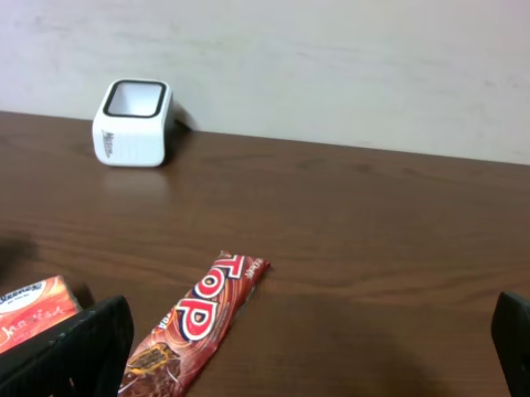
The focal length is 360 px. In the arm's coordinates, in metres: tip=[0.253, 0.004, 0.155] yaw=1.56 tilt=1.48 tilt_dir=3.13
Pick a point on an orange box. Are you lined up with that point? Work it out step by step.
Orange box: at (13, 318)
Where the gripper would land if it went straight down: below the image
Offset right in the image ≈ -0.190 m
Offset up in the image ≈ 0.100 m
Image right, in the arm's axes = (cos(yaw), sin(yaw)) = (cos(1.56), sin(1.56)) = (0.011, 1.000)
Image up, in the arm's axes = (-sin(yaw), cos(yaw)) = (-1.000, 0.011)
Move = offset right × image right + offset up × image up = -0.190 × (0.011, 1.000) + 0.100 × (-1.000, 0.011) = (-0.102, -0.189) m
Target = tip + move = (0.253, 0.004) + (-0.102, -0.189) = (0.151, -0.185) m
Distance to move = √((-0.102)² + (-0.189)²) = 0.215 m
Lined up (within 0.02 m)? 0.215 ≥ 0.02, so no
